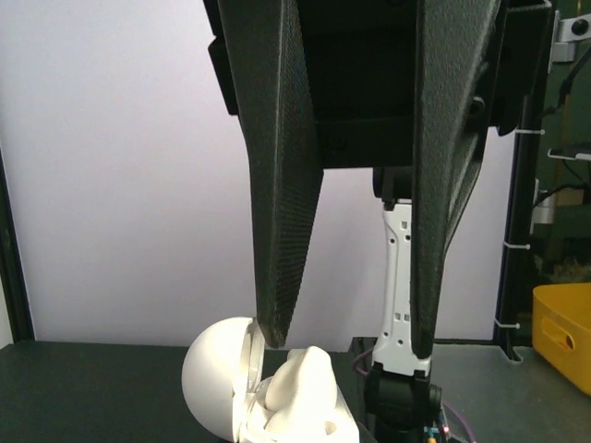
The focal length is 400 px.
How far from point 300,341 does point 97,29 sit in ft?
2.361

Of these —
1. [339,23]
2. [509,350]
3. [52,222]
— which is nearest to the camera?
[339,23]

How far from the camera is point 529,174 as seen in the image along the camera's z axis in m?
0.700

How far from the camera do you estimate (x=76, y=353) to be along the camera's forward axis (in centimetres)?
78.5

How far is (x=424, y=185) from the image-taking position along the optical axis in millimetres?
87

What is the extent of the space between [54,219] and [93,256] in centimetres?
10.8

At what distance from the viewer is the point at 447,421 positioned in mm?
583

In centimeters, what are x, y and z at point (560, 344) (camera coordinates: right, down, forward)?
(45.3, 21.0, 67.6)

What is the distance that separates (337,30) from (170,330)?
83.6 centimetres

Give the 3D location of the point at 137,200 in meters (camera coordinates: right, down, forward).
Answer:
(-0.316, -0.041, 0.802)

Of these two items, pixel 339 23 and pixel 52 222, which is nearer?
pixel 339 23

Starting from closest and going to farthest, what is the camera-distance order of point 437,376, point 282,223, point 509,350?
point 282,223
point 437,376
point 509,350

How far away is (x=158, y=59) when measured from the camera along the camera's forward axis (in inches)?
29.11

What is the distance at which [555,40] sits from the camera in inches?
25.74

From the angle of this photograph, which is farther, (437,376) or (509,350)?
(509,350)

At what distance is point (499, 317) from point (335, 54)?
0.794m

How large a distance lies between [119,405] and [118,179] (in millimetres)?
416

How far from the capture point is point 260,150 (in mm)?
96

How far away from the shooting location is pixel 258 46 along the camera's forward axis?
97mm

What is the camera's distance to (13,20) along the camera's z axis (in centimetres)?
74.2

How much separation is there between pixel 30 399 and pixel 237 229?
449 millimetres

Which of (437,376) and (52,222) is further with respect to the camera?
(52,222)

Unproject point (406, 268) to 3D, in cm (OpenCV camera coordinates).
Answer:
(12.5, 5.3, 45.2)
